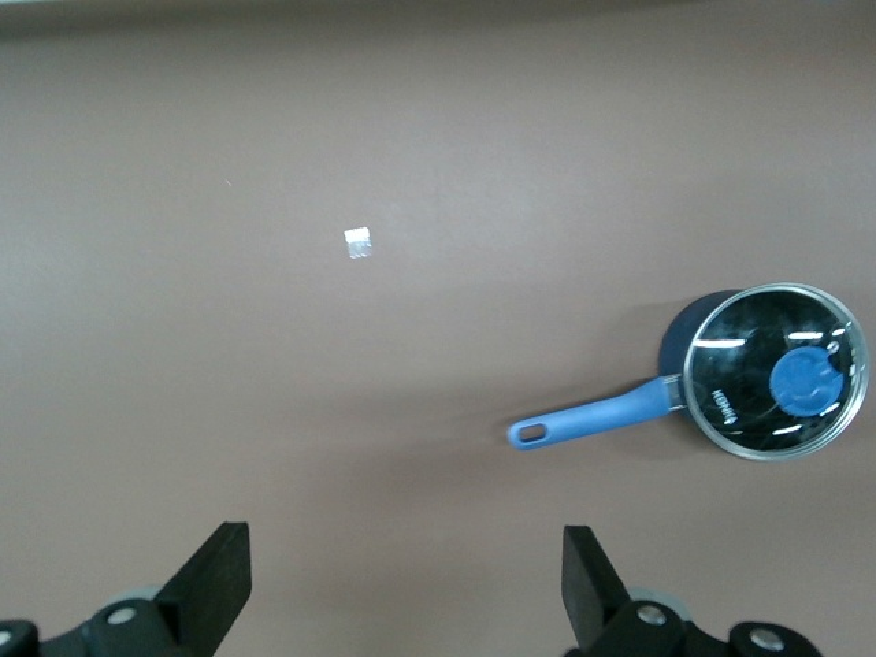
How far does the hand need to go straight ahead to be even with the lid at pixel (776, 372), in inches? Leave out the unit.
11.6
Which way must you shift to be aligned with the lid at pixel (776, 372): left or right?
right
